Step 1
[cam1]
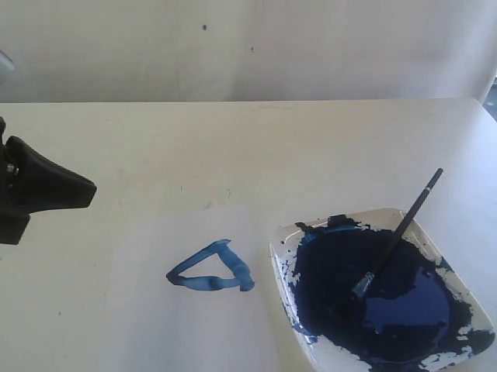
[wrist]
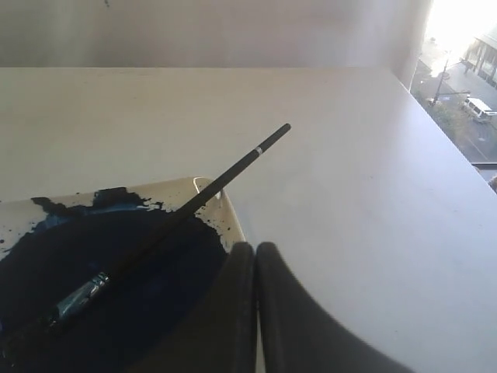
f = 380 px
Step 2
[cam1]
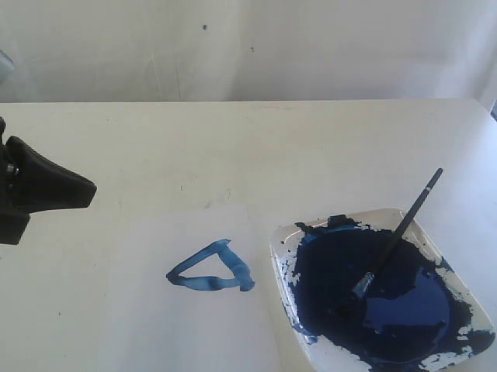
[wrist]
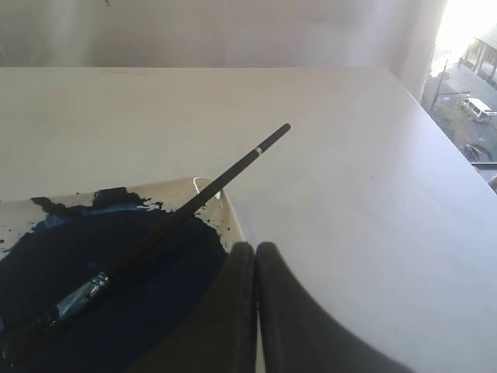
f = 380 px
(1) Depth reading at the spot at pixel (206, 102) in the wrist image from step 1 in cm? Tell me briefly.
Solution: The depth is 58.7cm.
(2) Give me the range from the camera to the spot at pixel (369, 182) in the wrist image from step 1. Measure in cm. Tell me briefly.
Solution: 42.5cm or so.
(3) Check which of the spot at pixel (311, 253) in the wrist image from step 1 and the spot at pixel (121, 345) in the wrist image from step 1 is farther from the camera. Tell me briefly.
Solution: I think the spot at pixel (311, 253) in the wrist image from step 1.
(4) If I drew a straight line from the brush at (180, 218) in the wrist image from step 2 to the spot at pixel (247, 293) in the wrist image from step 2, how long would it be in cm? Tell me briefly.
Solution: Roughly 26.4cm.
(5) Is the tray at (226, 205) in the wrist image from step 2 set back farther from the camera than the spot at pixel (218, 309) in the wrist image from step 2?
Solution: yes
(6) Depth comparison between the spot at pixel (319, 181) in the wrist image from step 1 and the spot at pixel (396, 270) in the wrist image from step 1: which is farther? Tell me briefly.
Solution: the spot at pixel (319, 181) in the wrist image from step 1
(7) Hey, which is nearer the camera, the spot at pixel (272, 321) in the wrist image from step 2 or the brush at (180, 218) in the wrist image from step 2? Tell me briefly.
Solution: The spot at pixel (272, 321) in the wrist image from step 2 is closest.
